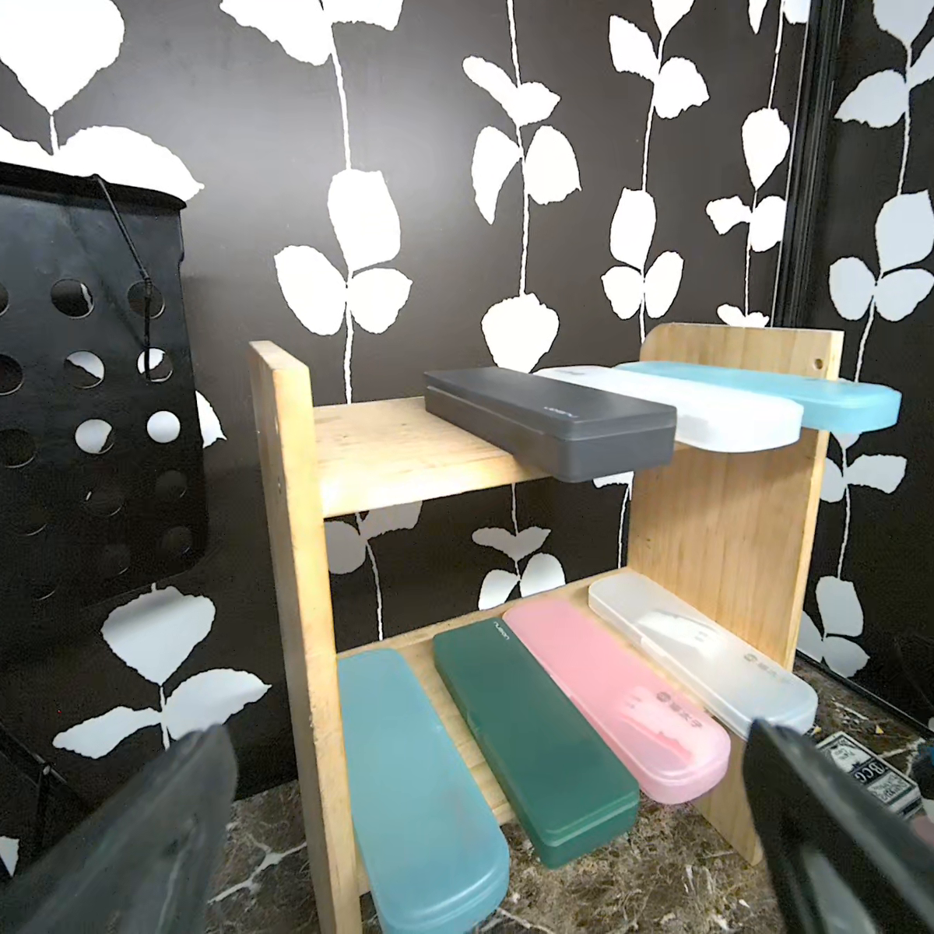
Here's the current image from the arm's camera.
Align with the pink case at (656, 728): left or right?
right
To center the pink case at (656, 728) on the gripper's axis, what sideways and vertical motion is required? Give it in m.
right: 0.116; down: 0.236
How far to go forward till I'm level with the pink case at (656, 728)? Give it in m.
0.182
